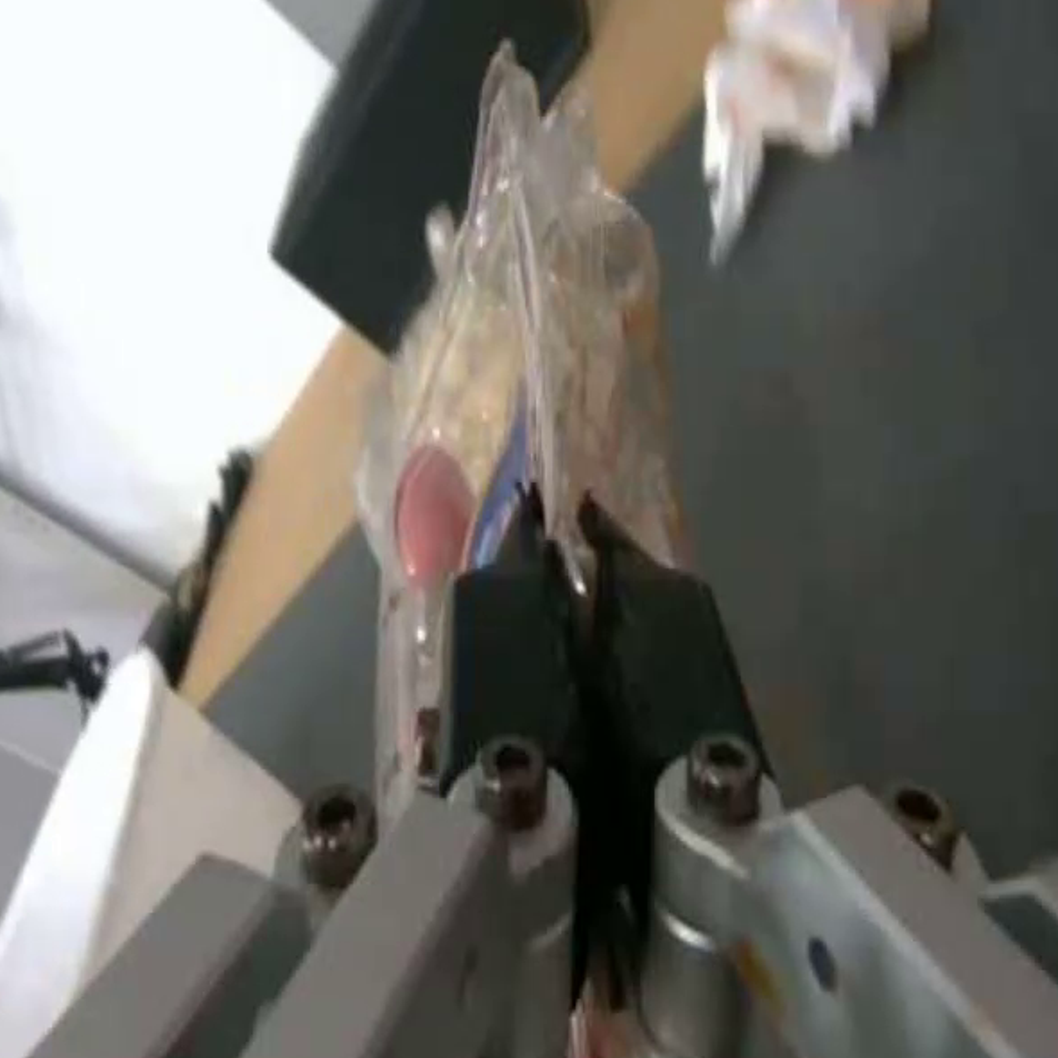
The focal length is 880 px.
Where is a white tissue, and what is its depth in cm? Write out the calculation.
Pixel: (797, 76)
Endpoints: (726, 34), (874, 115)
Size in the image = √((874 - 726)² + (115 - 34)²) = 169 px
Physical size ≈ 5.0 cm
Distance from the camera = focal length × physical size / size in the image = 880 × 5.0 / 169 = 26.0 cm
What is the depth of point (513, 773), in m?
0.094
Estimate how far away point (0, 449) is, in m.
0.913
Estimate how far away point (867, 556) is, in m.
0.213
